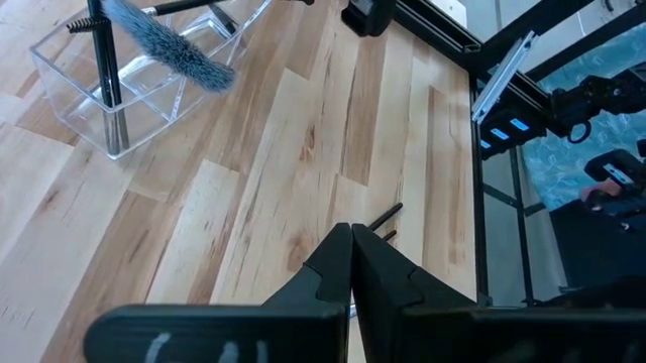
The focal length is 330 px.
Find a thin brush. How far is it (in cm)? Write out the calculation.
Location: (163, 43)
Endpoints: (157, 59), (174, 32)
Size in pixels = sqrt((174 - 157)^2 + (59 - 32)^2) = 32 px
True size ≈ 1.7 cm
Distance from the camera = focal length * true size / size in pixels = 330 * 1.7 / 32 = 17.5 cm
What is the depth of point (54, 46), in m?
0.26
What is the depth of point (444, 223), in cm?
42.1
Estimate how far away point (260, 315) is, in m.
0.03
